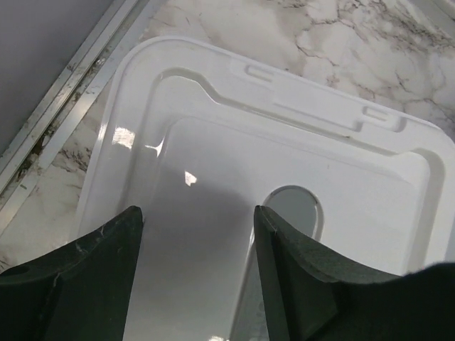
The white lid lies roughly 1.8 inches from the fingertips.
